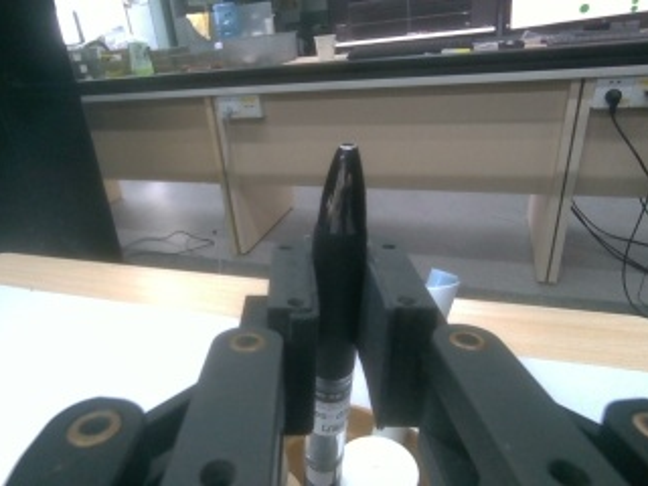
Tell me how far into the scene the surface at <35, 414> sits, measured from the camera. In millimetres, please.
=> 301
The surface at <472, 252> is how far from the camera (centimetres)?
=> 179.3
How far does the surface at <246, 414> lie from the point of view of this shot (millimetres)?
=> 53
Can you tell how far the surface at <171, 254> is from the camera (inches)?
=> 75.9
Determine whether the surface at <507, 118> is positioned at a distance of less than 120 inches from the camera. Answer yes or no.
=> yes
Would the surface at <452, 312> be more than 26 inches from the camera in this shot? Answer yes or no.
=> no
